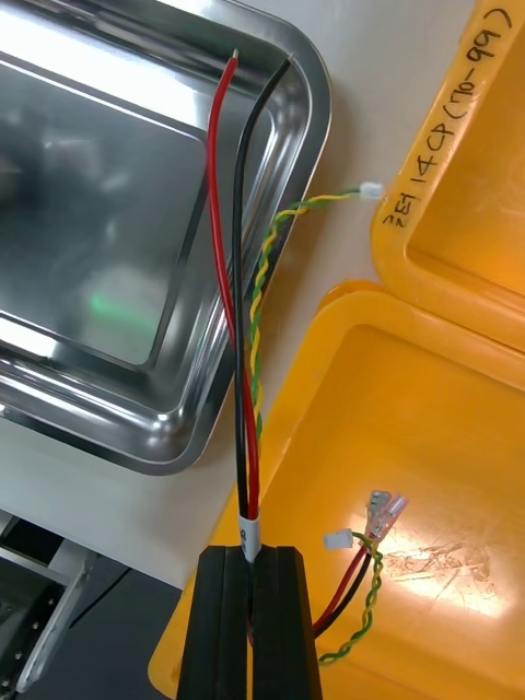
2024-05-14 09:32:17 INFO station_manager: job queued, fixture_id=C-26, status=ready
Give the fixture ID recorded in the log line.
C-26
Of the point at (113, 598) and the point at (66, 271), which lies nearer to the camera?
the point at (66, 271)
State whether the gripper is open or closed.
The gripper is closed, with its jaws pinched together.
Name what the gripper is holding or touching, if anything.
a bundle of coloured wires
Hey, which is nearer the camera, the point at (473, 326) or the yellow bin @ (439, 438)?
the point at (473, 326)
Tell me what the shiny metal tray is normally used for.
holding or carrying items
